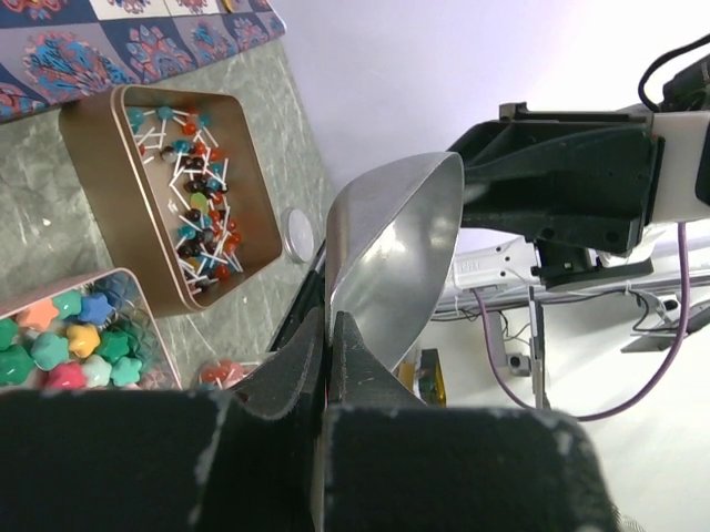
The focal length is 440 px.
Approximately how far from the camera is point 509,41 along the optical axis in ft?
2.389

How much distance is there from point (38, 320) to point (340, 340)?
245 mm

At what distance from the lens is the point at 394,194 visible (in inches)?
6.82

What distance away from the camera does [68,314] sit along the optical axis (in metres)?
0.288

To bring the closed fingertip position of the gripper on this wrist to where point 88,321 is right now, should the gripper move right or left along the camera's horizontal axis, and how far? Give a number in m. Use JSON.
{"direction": "left", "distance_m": 0.181}

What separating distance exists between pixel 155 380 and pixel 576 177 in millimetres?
321

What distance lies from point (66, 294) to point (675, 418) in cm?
130.5

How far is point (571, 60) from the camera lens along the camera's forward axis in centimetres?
72.4

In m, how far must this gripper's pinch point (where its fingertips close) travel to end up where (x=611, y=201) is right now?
0.174

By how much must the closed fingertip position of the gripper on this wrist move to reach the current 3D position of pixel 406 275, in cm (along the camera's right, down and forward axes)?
(3.3, -1.4, 7.2)

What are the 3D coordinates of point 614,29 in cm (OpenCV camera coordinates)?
(41.9, -38.5, 69.0)

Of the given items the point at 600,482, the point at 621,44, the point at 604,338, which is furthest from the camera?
the point at 604,338

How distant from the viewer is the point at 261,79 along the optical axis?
2.152 ft

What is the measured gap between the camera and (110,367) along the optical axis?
12.23 inches

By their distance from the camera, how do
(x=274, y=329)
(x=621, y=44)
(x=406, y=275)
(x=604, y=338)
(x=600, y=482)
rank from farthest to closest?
(x=604, y=338)
(x=621, y=44)
(x=274, y=329)
(x=406, y=275)
(x=600, y=482)

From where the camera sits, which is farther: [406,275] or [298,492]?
[406,275]

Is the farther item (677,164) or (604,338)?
(604,338)

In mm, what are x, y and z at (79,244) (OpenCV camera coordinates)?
(-205, -18, 321)

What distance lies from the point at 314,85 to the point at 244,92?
0.261m

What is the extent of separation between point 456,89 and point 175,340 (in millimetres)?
652

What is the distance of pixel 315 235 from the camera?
76.3 centimetres

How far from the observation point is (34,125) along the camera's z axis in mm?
305

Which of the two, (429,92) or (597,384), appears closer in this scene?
(429,92)

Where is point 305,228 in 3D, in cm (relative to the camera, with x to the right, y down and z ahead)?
(-7.7, -6.5, 70.4)

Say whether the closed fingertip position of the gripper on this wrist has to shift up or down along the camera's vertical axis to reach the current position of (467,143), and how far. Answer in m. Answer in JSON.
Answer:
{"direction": "up", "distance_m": 0.096}

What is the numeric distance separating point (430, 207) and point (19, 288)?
264 millimetres

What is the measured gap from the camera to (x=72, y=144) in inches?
12.66
